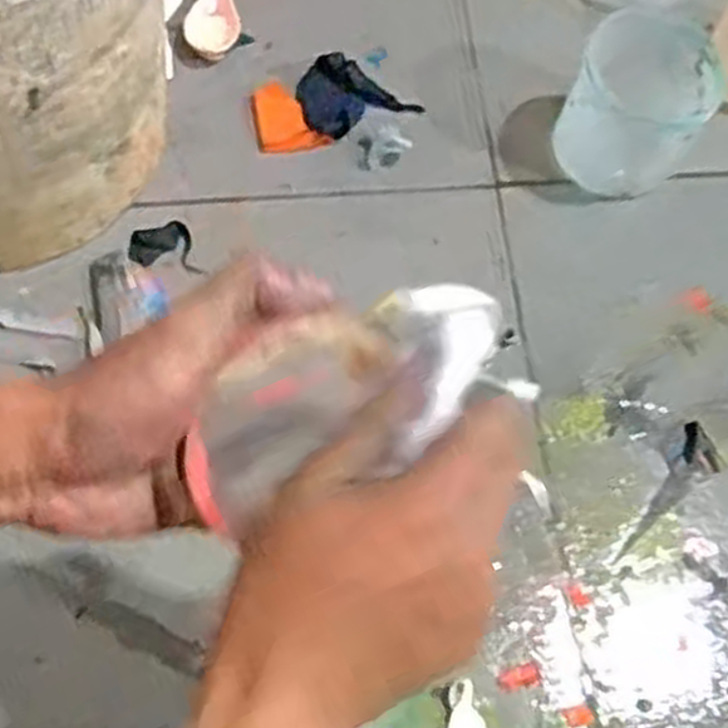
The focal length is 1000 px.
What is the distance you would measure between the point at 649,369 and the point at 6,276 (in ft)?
1.49

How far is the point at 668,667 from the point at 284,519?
1.271 feet

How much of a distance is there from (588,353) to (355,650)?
43.6cm

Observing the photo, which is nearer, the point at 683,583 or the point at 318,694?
the point at 318,694

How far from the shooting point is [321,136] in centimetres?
75.5

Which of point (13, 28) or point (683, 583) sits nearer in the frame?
point (13, 28)

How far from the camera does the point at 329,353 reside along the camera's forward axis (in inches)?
13.78

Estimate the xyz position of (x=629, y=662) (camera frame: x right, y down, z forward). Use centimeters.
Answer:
(16.1, 18.4, 62.6)

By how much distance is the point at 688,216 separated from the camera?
76.0 cm

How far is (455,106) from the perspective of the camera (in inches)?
30.55

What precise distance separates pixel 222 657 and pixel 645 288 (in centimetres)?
50.7

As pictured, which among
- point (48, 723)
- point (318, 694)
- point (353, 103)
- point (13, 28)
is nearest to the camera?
point (318, 694)

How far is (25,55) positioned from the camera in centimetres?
51.1

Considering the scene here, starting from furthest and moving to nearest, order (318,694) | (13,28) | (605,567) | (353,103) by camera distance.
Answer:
(353,103) → (605,567) → (13,28) → (318,694)

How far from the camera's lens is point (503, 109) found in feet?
2.57

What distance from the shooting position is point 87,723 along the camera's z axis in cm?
57.8

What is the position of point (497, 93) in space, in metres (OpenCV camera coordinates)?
(0.100, -0.206, 0.787)

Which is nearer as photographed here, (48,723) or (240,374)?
(240,374)

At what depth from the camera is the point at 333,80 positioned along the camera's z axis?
75.3 centimetres

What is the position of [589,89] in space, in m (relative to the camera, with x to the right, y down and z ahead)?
(0.160, -0.197, 0.749)

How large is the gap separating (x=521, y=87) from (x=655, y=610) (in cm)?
40.3

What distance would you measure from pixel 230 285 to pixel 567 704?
400 mm

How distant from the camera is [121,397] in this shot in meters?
0.32
